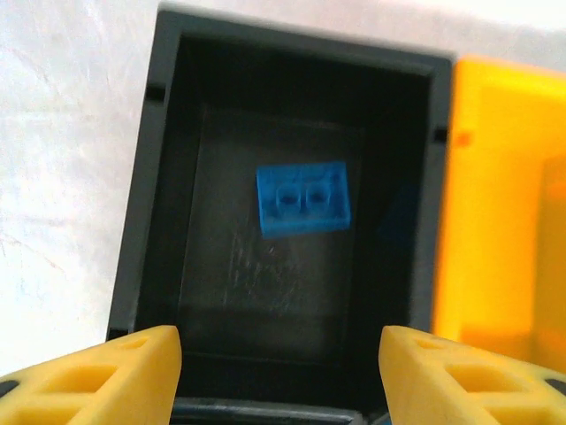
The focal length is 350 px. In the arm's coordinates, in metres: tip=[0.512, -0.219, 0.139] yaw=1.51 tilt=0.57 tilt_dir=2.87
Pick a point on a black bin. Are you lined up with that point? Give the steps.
Black bin: pixel (279, 318)
Going straight down, the gripper lands at: (255, 293)
Gap right in the picture ≈ 0.015 m
Gap up in the picture ≈ -0.014 m
Picture right, in the arm's axes = (cos(yaw), sin(yaw)) = (cos(1.51), sin(1.51)) = (0.061, 0.998)
Picture up, in the arm's axes = (-sin(yaw), cos(yaw)) = (-0.998, 0.061)
Move = gap right × picture right + gap up × picture up = 0.015 × (0.061, 0.998) + (-0.014) × (-0.998, 0.061) = (0.015, 0.014) m
Target = tip + move = (0.512, -0.219) + (0.015, 0.014) = (0.527, -0.205) m
Length of the move = √(0.015² + 0.014²) = 0.021 m
Lined up (within 0.02 m)? 0.021 ≥ 0.02, so no
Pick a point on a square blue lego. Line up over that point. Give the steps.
Square blue lego: pixel (302, 197)
Going straight down, the gripper lands at: (255, 293)
Gap right in the picture ≈ 0.026 m
Gap up in the picture ≈ 0.055 m
Picture right, in the arm's axes = (cos(yaw), sin(yaw)) = (cos(1.51), sin(1.51)) = (0.061, 0.998)
Picture up, in the arm's axes = (-sin(yaw), cos(yaw)) = (-0.998, 0.061)
Move = gap right × picture right + gap up × picture up = 0.026 × (0.061, 0.998) + 0.055 × (-0.998, 0.061) = (-0.053, 0.029) m
Target = tip + move = (0.512, -0.219) + (-0.053, 0.029) = (0.459, -0.190) m
Length of the move = √((-0.053)² + 0.029²) = 0.060 m
Already lined up (within 0.02 m)? 0.060 ≥ 0.02, so no
